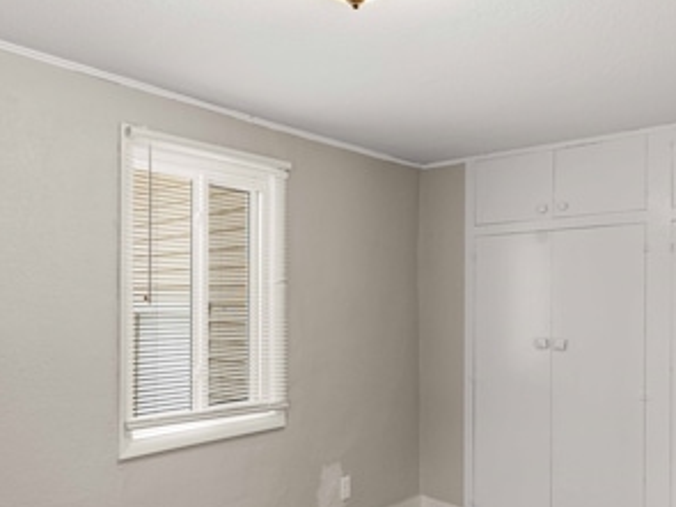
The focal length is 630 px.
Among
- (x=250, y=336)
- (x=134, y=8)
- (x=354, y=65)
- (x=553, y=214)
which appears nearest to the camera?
(x=134, y=8)

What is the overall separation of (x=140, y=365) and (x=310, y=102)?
1479mm

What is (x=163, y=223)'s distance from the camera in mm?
2882

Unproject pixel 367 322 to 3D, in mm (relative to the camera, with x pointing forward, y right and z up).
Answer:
(3940, 164, -441)

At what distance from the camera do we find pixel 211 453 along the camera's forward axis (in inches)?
116

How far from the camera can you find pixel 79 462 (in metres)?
2.41

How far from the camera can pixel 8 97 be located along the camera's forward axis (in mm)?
2292

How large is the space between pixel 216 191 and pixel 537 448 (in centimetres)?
246

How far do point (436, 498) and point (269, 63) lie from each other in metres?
3.08

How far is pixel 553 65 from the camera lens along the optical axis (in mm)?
2677

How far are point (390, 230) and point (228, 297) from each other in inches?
54.4

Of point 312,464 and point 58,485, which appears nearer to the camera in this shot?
point 58,485

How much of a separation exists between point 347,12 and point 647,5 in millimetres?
948

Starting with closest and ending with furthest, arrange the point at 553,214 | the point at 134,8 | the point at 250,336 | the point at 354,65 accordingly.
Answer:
the point at 134,8 < the point at 354,65 < the point at 250,336 < the point at 553,214

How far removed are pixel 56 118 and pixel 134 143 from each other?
1.21ft

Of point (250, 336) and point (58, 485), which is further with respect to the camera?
point (250, 336)

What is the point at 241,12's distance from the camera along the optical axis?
6.94ft

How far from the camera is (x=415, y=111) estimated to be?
3.26 m

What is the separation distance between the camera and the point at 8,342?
2226mm

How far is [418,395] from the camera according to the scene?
434 centimetres

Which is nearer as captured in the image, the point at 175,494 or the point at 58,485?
the point at 58,485

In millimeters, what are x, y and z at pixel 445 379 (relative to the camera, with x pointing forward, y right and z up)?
(4270, 698, -860)

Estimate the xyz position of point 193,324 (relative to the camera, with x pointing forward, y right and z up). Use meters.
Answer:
(3.00, -0.72, -0.35)
